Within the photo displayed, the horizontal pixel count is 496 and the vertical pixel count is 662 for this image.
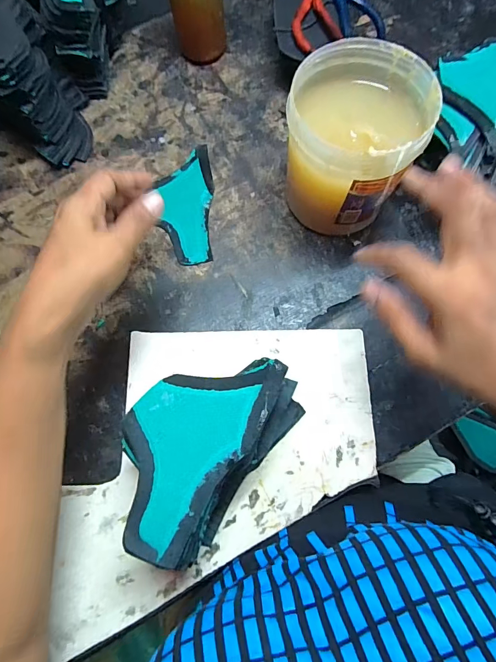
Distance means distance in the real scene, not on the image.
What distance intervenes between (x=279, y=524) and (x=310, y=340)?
0.160 meters

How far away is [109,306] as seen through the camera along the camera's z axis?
386mm

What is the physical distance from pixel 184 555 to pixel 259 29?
599 millimetres

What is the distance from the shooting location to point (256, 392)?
0.265 meters

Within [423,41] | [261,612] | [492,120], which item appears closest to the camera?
[261,612]

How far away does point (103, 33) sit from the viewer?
43.1 centimetres

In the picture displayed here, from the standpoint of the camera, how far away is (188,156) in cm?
43.8

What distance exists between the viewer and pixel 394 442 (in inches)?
13.44

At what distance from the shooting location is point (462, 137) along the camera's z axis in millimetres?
332

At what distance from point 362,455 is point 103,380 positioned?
9.91 inches

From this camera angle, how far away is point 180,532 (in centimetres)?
23.7

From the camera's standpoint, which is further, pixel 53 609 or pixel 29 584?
pixel 53 609

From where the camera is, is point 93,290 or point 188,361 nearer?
point 93,290

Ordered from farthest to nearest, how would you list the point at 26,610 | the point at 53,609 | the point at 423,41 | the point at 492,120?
the point at 423,41, the point at 492,120, the point at 53,609, the point at 26,610

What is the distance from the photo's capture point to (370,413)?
1.086 ft

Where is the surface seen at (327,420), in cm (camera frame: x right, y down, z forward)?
(7.1, 7.9, 32.9)

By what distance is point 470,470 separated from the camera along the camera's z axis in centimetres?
91.3

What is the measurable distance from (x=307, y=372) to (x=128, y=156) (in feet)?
1.076

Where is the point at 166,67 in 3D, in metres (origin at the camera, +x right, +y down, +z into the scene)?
(-0.105, -0.341, 0.479)

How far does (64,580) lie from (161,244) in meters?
0.318

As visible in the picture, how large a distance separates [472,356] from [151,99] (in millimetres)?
467

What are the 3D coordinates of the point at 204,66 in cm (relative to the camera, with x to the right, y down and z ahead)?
(-5.6, -33.9, 47.5)

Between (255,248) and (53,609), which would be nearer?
(53,609)
